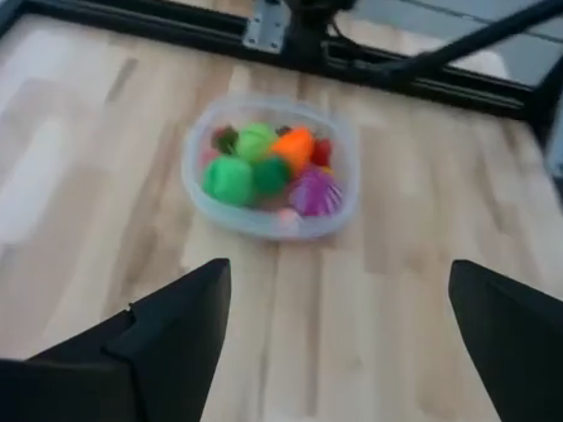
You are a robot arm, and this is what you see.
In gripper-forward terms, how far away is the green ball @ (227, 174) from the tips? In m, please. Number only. 0.330
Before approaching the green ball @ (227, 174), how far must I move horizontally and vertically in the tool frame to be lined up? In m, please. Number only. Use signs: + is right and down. -0.095, 0.065
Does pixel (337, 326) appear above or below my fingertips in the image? below
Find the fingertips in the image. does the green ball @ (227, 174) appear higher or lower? higher
